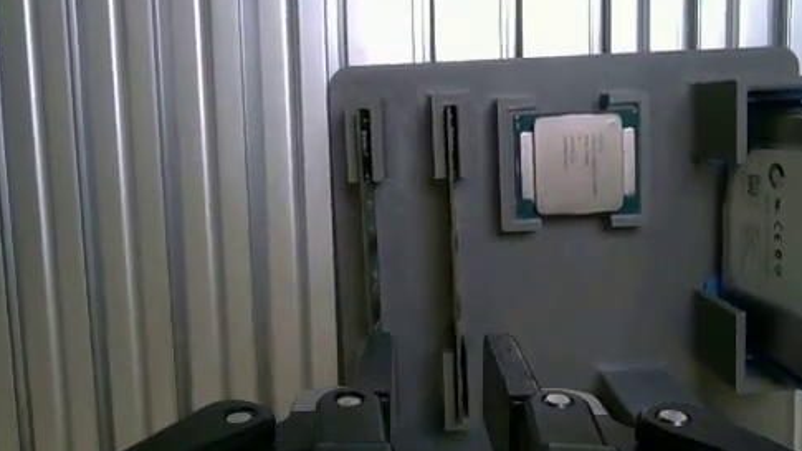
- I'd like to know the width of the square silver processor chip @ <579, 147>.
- 0.038 metres
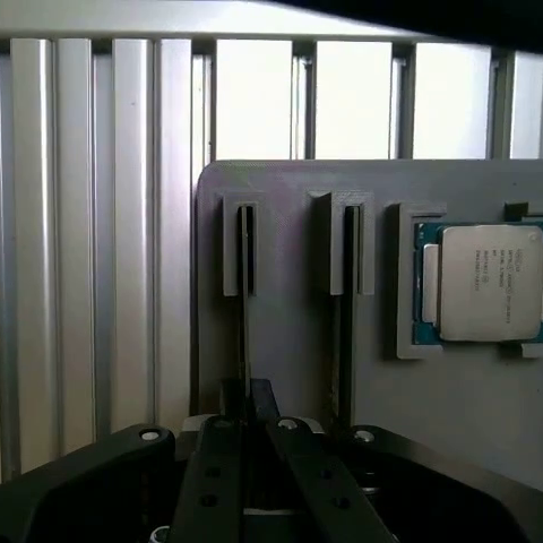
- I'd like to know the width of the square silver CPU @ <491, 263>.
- 0.037 metres
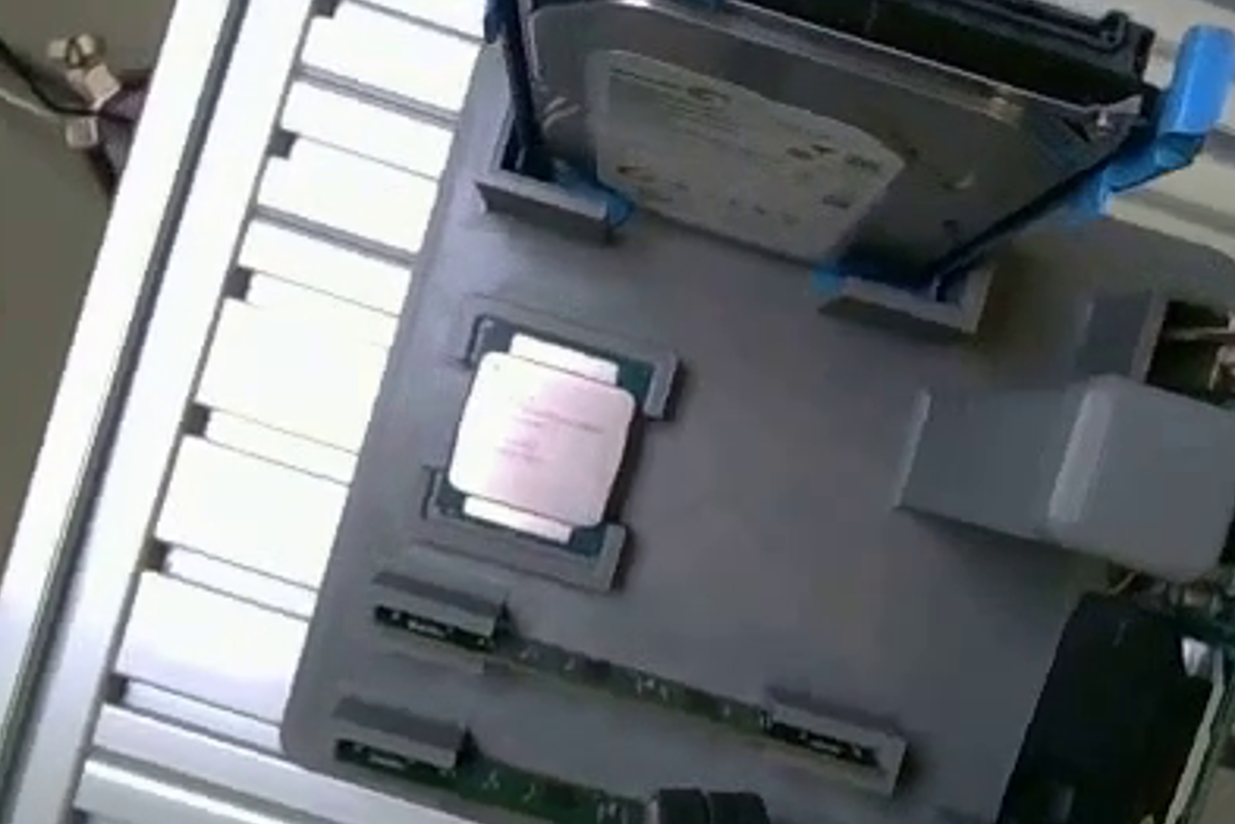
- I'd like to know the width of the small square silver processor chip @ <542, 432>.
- 0.042 metres
